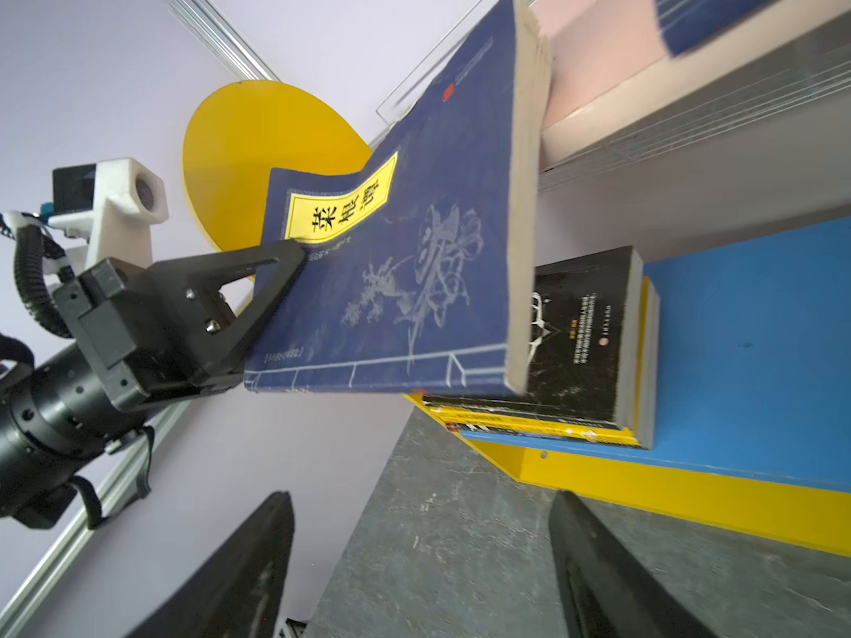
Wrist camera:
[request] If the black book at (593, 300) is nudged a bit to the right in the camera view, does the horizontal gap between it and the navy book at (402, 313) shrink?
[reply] no
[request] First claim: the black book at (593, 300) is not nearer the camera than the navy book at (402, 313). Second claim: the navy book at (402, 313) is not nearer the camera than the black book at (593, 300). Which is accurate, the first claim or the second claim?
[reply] the first claim
